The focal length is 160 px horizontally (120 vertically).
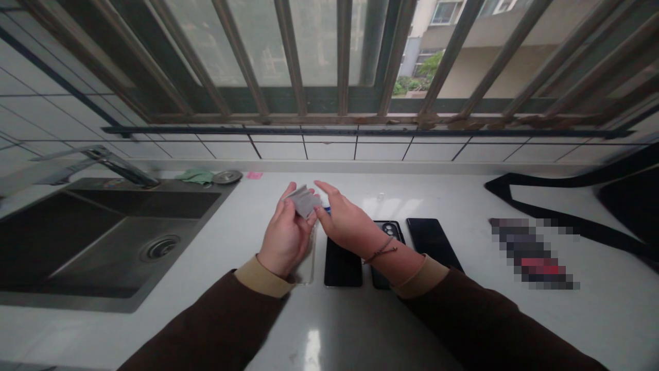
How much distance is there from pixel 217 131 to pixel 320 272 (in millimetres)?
528

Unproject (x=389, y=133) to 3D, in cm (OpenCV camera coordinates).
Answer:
(14.5, -18.6, 43.1)

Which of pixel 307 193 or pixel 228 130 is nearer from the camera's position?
pixel 307 193

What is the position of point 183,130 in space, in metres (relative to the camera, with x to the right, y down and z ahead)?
(-0.416, -0.205, 0.455)

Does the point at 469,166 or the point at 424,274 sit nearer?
the point at 424,274

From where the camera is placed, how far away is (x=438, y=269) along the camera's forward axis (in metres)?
0.223

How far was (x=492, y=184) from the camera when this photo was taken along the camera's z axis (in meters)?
0.484

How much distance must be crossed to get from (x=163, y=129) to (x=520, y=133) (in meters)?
0.950

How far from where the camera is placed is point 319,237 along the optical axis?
1.180 ft

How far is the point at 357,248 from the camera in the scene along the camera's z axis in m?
0.250

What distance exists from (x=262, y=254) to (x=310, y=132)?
38.6cm

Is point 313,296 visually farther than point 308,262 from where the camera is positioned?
No

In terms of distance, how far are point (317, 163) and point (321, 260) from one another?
361mm

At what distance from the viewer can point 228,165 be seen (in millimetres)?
561

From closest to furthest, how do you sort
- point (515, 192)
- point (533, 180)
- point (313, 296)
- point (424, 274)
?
point (424, 274), point (313, 296), point (515, 192), point (533, 180)

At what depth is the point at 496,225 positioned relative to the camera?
0.373 m

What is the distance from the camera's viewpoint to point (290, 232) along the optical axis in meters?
0.250

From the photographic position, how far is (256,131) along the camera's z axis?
0.448 metres

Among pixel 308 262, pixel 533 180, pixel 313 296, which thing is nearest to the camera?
pixel 313 296

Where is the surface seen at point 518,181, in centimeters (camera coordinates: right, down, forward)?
(53.2, -1.9, 47.6)

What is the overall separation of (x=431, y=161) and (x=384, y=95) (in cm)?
28.6

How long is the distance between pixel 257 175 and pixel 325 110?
347 mm

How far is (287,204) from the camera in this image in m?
0.284
